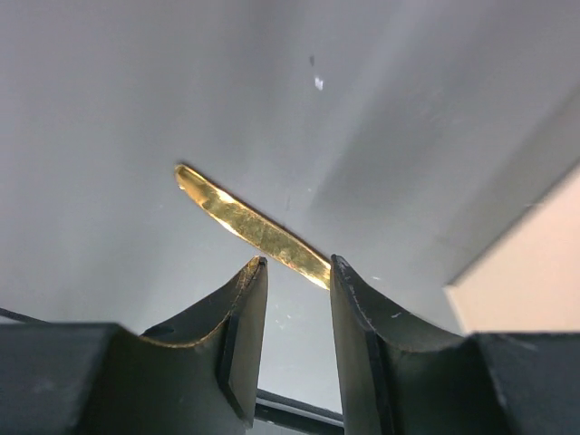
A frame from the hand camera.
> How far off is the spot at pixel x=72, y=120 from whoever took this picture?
166 mm
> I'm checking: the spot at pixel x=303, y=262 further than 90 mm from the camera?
yes
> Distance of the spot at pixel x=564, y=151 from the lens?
168 mm
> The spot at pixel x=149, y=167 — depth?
179 mm
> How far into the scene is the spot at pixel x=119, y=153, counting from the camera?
175 mm
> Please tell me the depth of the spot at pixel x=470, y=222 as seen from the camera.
191 mm
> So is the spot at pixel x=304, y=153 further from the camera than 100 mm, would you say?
yes
